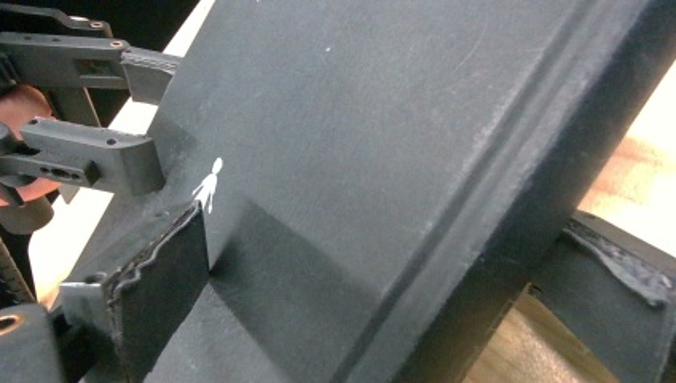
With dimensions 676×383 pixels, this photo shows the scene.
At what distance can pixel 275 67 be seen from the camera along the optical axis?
10.5 cm

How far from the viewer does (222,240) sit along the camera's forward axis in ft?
0.312

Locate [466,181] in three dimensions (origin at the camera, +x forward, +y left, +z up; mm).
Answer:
(60, -23, 2)

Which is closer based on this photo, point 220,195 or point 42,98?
point 220,195

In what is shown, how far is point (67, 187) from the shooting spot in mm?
343

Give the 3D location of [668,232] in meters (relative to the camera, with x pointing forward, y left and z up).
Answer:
(0.102, -0.099, -0.012)

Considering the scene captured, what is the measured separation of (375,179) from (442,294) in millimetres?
26

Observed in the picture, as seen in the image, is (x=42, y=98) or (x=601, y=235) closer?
(x=601, y=235)

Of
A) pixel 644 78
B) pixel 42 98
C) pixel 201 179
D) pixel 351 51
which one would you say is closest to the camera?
pixel 644 78

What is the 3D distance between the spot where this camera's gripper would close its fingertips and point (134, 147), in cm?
7.9

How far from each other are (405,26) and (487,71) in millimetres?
24

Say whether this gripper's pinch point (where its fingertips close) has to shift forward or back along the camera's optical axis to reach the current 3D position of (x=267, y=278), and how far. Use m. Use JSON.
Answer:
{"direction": "back", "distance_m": 0.030}

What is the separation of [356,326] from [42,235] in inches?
15.87

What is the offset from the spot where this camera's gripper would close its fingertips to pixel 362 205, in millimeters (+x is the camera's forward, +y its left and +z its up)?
(-40, 4, 6)

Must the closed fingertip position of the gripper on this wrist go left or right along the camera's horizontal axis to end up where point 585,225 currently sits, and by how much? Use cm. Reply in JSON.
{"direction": "right", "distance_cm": 4.2}

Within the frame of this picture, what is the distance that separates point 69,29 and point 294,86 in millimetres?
136

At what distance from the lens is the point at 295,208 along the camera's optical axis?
0.277 ft

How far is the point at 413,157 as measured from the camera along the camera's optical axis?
0.068 m

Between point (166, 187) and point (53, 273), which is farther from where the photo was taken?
point (53, 273)

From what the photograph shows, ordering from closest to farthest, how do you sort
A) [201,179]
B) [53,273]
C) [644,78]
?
[644,78] < [201,179] < [53,273]

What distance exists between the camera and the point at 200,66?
13.9 cm

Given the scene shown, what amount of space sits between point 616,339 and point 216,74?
137mm

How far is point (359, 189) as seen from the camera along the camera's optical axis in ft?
0.243

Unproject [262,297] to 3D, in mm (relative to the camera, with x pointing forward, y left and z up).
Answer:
(81, 17, -25)

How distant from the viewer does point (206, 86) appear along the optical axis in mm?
131

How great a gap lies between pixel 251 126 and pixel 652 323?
0.101m

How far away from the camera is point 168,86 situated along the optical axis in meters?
0.152
